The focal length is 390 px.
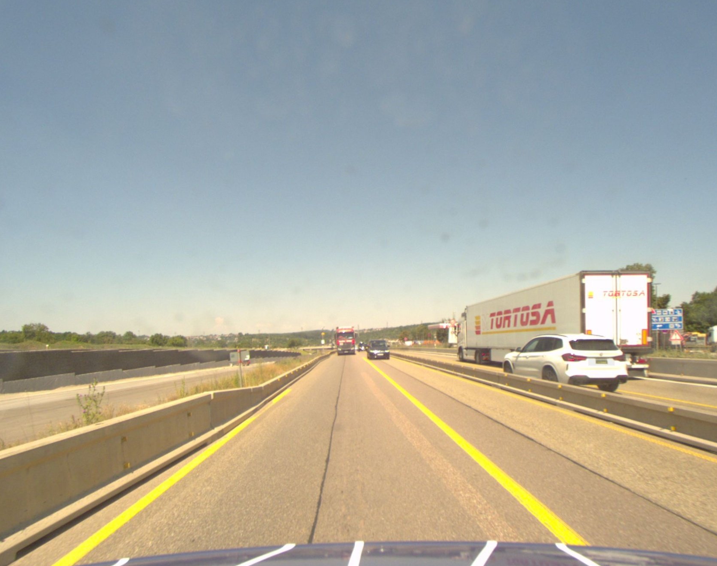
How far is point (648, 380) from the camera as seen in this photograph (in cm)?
882

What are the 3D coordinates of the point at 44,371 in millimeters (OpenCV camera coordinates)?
(-35853, 10131, 43723)

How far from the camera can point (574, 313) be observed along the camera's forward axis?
1464 cm

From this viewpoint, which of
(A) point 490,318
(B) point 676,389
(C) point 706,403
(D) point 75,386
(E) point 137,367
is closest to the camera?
(C) point 706,403

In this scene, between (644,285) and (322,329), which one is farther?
(322,329)

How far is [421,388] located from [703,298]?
8515 cm

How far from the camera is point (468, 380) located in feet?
48.4

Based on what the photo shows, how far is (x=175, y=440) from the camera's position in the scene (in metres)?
5.23

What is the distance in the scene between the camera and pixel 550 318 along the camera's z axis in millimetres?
16387

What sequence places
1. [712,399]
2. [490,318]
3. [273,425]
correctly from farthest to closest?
1. [490,318]
2. [712,399]
3. [273,425]

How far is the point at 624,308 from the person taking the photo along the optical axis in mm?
13438

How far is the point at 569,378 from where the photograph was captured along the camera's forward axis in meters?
9.89

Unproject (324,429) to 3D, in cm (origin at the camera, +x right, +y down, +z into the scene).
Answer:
(-65, 281, 719)

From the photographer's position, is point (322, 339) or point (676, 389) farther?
point (322, 339)

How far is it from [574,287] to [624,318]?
2.00 metres

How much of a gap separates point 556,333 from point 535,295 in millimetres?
2507

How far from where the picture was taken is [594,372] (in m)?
8.92

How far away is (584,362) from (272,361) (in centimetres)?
3161

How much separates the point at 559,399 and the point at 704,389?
27.3 ft

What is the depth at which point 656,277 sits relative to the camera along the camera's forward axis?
1370 cm

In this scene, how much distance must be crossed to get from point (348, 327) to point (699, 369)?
45148 mm

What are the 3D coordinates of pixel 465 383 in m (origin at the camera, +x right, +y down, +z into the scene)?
(4.18, 3.94, 14.87)
